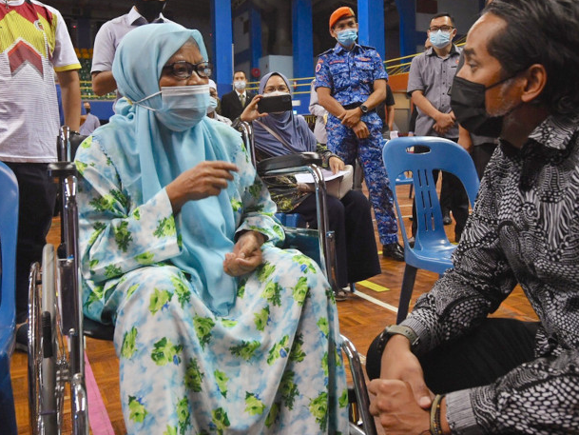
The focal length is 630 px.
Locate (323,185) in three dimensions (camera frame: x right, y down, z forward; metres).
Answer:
(0.08, -0.08, 1.51)

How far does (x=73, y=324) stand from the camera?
116 cm

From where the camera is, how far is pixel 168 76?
1.49 m

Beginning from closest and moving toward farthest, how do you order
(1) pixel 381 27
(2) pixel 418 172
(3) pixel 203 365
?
1. (3) pixel 203 365
2. (2) pixel 418 172
3. (1) pixel 381 27

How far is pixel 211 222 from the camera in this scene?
150 centimetres

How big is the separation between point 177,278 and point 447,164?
1.41 metres

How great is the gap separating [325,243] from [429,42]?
3.06m

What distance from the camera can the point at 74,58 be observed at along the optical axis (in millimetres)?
2391

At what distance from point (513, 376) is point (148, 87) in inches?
40.8

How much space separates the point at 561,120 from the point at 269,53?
1574 centimetres

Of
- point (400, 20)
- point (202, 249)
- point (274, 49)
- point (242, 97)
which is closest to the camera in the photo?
point (202, 249)

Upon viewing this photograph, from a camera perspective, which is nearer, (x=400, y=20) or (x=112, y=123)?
(x=112, y=123)

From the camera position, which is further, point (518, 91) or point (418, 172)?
point (418, 172)

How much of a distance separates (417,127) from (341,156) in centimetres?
72

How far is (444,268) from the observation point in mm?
1972

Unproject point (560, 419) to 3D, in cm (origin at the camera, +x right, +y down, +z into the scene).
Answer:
(37, 28, 84)

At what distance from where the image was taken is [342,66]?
3.77 meters

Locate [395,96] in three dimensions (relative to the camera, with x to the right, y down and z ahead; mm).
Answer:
(2125, -2409, 12301)

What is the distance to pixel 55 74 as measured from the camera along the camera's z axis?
2478 millimetres

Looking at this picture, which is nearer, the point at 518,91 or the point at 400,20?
the point at 518,91

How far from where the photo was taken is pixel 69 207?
1.24 metres

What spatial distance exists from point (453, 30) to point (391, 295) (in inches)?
75.4

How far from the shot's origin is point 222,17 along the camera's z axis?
40.1 ft
